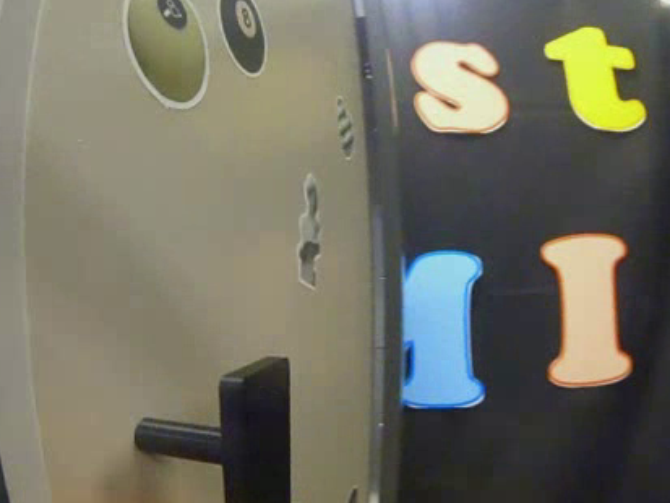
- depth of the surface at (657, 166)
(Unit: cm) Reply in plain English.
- In this image, the depth of the surface at (657, 166) is roughly 90 centimeters.
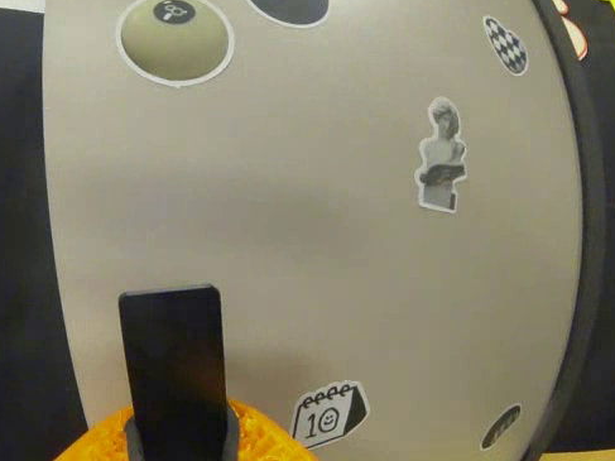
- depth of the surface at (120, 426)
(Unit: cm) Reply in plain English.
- In this image, the depth of the surface at (120, 426) is roughly 11 centimeters.
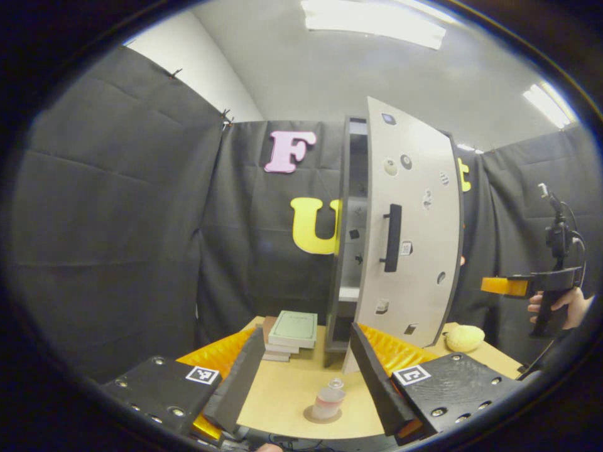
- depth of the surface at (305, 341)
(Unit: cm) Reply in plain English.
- In this image, the depth of the surface at (305, 341) is roughly 62 centimeters.
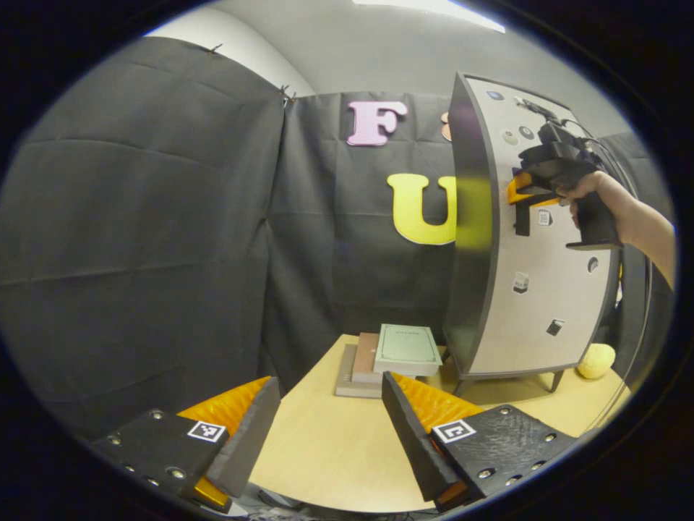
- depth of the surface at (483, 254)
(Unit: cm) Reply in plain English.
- In this image, the depth of the surface at (483, 254) is roughly 44 centimeters.
